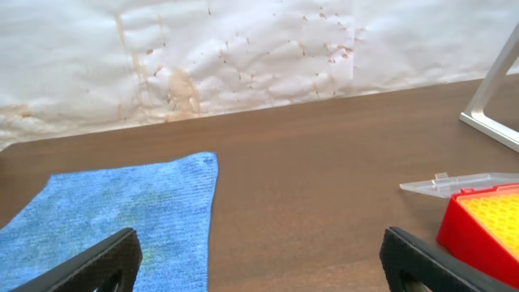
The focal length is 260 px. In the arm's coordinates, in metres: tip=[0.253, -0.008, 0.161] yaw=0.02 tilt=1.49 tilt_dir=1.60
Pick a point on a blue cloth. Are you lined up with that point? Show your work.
Blue cloth: pixel (152, 198)
Going straight down, the gripper lands: below the picture
Error right in the picture ≈ -0.182 m
Error up in the picture ≈ 0.216 m
Picture right, in the arm's axes = (cos(yaw), sin(yaw)) = (cos(0.02), sin(0.02)) = (1.000, 0.020)
Picture up, in the arm's axes = (-sin(yaw), cos(yaw)) = (-0.020, 1.000)
Move = error right · picture right + error up · picture up = -0.182 · (1.000, 0.020) + 0.216 · (-0.020, 1.000) = (-0.186, 0.212) m
New position = tip + move = (0.253, -0.008) + (-0.186, 0.212) = (0.067, 0.204) m
Length of the move = √((-0.186)² + 0.212²) = 0.282 m
Lined up (within 0.02 m)? 0.282 ≥ 0.02, so no
